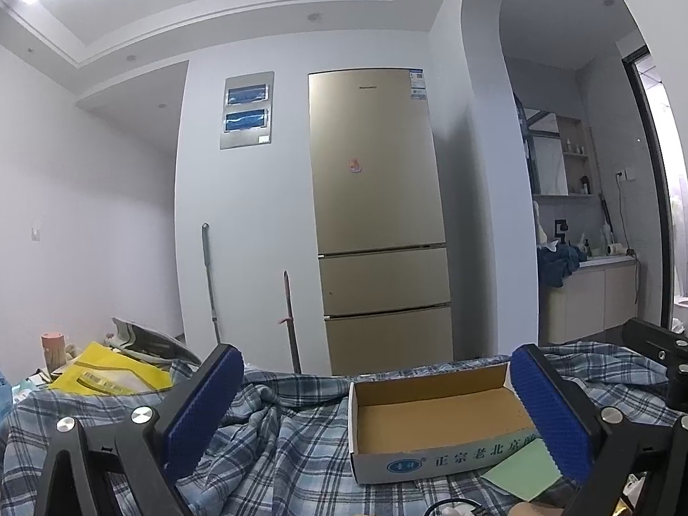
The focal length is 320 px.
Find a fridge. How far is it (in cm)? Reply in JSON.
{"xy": [373, 155], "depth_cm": 128.3}
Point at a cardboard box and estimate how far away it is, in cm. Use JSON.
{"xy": [451, 422], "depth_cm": 35.6}
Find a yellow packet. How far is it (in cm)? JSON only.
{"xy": [120, 370], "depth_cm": 35.8}
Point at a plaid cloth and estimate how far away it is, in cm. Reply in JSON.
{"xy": [286, 470], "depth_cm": 25.5}
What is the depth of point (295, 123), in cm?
175.1
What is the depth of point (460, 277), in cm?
179.8
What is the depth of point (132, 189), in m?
2.610
